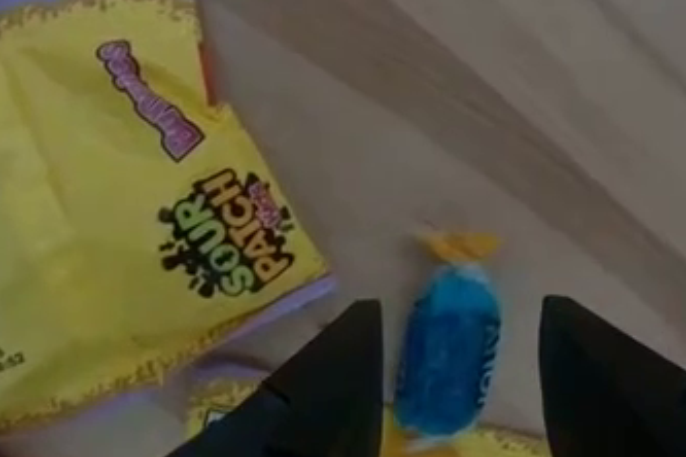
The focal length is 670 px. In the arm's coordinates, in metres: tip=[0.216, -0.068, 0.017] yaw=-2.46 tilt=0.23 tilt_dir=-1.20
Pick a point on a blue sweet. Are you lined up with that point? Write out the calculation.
Blue sweet: pixel (448, 346)
Where the gripper would land: (426, 282)
Gap right in the image ~ 0.003 m
Gap up in the image ~ -0.012 m
Image right, in the arm's axes = (cos(yaw), sin(yaw)) = (cos(-2.46), sin(-2.46)) = (-0.777, -0.630)
Image up, in the arm's axes = (-sin(yaw), cos(yaw)) = (0.630, -0.777)
Move = gap right * image right + gap up * image up = 0.003 * (-0.777, -0.630) + (-0.012) * (0.630, -0.777) = (-0.010, 0.007) m
Goal = tip + move = (0.216, -0.068) + (-0.010, 0.007) = (0.206, -0.061) m
Distance to move = sqrt((-0.010)**2 + 0.007**2) = 0.012 m
Lined up (within 0.02 m)? 0.012 < 0.02, so yes
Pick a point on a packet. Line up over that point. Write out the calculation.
Packet: pixel (7, 194)
Where the gripper would land: (426, 282)
Gap right in the image ~ -0.075 m
Gap up in the image ~ 0.020 m
Image right, in the arm's axes = (cos(yaw), sin(yaw)) = (cos(-2.46), sin(-2.46)) = (-0.777, -0.630)
Image up, in the arm's axes = (-sin(yaw), cos(yaw)) = (0.630, -0.777)
Move = gap right * image right + gap up * image up = -0.075 * (-0.777, -0.630) + 0.020 * (0.630, -0.777) = (0.071, 0.032) m
Goal = tip + move = (0.216, -0.068) + (0.071, 0.032) = (0.287, -0.036) m
Distance to move = sqrt(0.071**2 + 0.032**2) = 0.078 m
Lined up before the move (within 0.02 m)? 0.078 >= 0.02, so no
